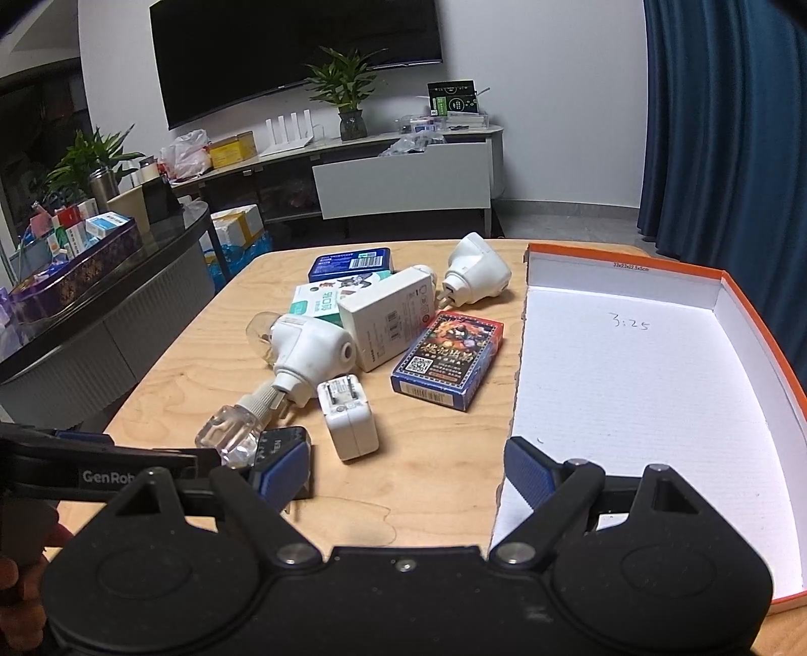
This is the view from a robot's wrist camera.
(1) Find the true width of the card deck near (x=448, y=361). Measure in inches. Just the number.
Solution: 2.2
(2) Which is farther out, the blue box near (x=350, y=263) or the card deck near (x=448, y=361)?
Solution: blue box
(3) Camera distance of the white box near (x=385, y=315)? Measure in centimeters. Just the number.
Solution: 27.5
